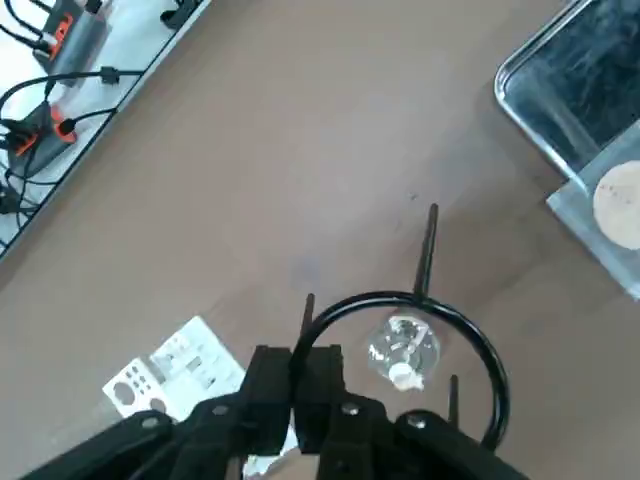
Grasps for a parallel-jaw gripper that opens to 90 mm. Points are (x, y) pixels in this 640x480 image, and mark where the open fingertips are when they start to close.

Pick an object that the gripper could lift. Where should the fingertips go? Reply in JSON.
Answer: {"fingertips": [[500, 50], [527, 70]]}

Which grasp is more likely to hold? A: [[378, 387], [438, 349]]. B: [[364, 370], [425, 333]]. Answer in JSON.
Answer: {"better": "A", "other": "misses"}

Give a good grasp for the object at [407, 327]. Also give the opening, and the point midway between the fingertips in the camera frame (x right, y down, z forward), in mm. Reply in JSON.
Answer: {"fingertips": [[381, 375], [434, 371]], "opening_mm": 51, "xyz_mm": [81, 125, 372]}

